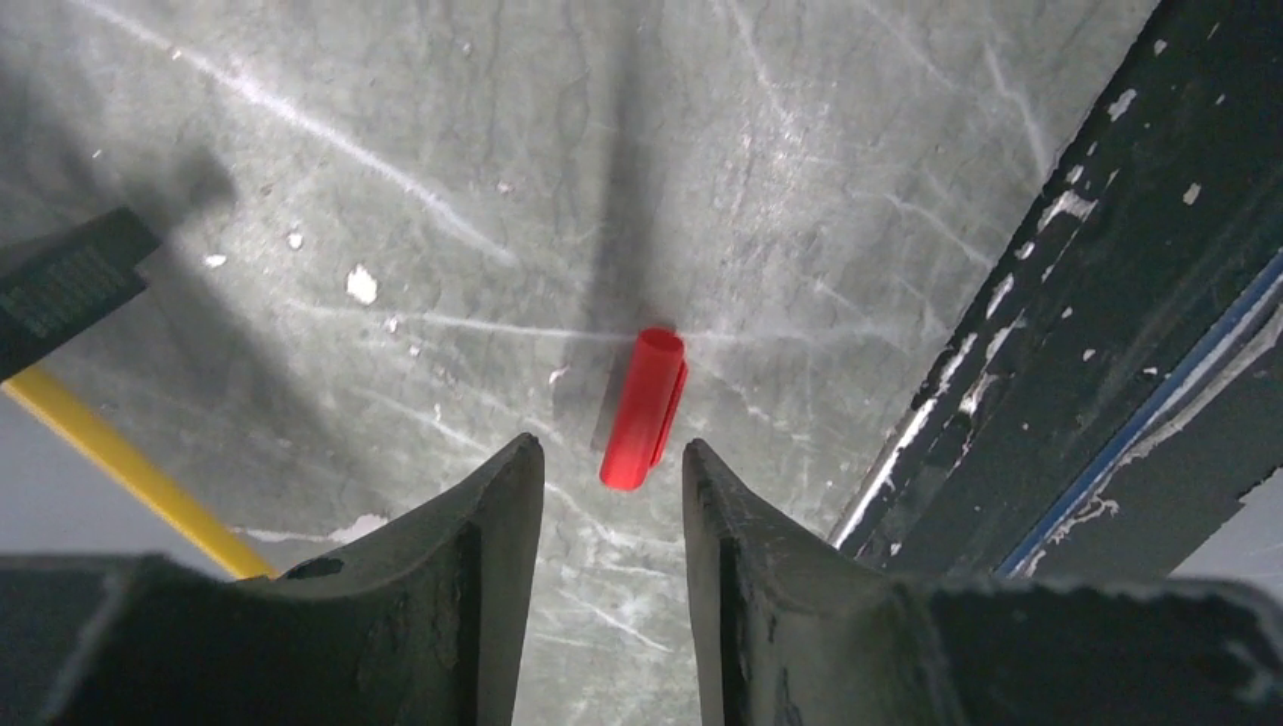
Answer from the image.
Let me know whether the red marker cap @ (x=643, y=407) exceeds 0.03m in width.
no
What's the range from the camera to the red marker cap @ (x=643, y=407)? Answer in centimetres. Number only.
15.0
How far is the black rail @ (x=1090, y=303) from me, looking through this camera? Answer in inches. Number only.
5.9
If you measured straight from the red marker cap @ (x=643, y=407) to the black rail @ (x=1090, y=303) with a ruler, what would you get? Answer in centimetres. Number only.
10.7
